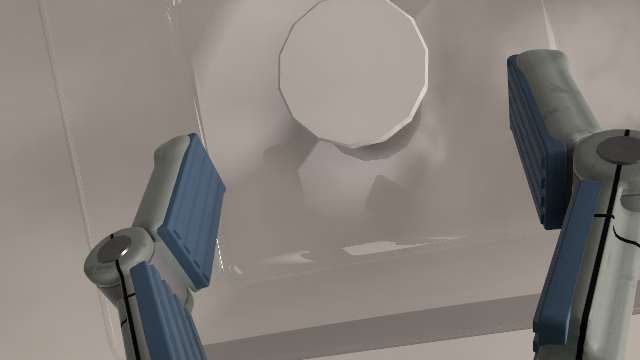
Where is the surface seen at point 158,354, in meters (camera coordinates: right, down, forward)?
(-0.026, 0.029, 0.075)

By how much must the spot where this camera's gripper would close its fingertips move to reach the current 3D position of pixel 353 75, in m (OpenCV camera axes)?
(0.003, -0.026, 0.032)

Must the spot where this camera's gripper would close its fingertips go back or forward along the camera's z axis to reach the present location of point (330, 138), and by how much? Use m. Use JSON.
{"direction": "forward", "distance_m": 0.035}

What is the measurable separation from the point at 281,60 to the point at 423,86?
0.167 feet

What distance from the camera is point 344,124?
16.0 centimetres

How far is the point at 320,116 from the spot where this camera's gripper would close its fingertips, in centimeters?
3.8

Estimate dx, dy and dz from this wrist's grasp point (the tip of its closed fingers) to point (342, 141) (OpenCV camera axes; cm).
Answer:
(-0.1, -0.4, 3.4)

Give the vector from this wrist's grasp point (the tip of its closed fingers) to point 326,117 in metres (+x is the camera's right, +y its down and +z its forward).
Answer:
(-0.006, -0.012, 0.035)

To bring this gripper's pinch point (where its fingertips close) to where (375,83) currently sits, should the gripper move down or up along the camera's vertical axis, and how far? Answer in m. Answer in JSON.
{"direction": "up", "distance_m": 0.023}

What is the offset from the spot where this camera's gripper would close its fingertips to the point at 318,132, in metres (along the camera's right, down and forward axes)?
(-0.009, -0.007, 0.036)

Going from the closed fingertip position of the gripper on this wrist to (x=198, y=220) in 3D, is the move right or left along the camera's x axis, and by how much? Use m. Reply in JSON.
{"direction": "left", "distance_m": 0.040}

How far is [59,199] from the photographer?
25.7cm

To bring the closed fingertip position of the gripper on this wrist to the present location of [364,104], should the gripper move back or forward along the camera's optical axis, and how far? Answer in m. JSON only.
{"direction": "forward", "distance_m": 0.032}

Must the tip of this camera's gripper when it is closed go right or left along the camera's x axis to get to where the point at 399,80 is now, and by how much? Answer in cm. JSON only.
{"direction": "right", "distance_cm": 1.9}

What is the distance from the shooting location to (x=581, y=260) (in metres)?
0.066

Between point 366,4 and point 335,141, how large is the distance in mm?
48

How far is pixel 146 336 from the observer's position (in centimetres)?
7.8

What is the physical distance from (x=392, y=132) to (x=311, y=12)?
5.1cm

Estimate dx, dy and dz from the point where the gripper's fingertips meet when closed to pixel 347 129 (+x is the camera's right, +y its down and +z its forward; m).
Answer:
(0.001, -0.008, 0.034)

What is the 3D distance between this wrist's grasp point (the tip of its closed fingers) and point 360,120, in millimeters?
35
